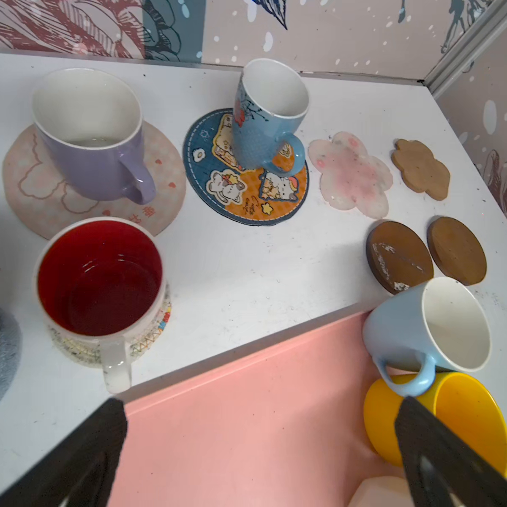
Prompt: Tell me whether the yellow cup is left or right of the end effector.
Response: right

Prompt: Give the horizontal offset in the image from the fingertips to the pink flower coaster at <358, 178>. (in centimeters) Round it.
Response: 16 to the right

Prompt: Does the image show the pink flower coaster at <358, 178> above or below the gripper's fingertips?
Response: above

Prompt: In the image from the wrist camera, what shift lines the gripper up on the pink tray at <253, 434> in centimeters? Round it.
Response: 0 to the left and 18 down

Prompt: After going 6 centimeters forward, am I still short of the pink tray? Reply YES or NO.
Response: YES

